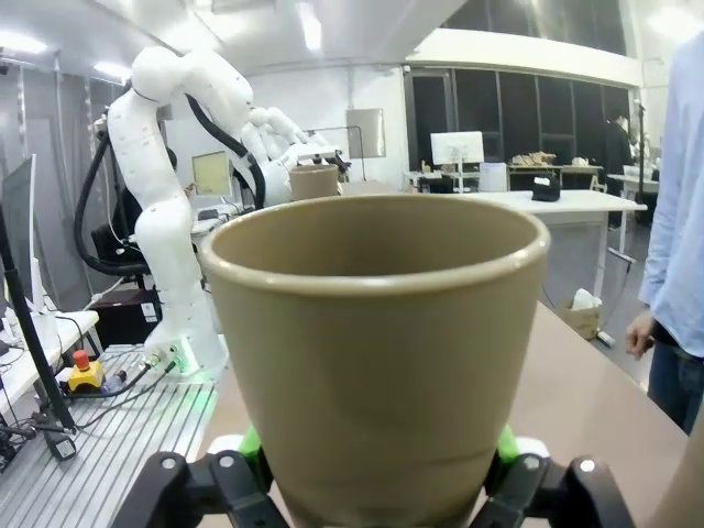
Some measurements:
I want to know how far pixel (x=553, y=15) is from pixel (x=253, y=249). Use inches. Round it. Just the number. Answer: 288
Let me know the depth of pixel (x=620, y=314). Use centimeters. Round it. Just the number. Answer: 244
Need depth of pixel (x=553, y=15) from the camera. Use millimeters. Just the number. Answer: 4917
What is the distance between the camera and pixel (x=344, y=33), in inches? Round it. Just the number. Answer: 162
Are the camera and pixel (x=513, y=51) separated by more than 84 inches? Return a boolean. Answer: True
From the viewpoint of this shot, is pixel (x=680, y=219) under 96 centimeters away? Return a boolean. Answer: True
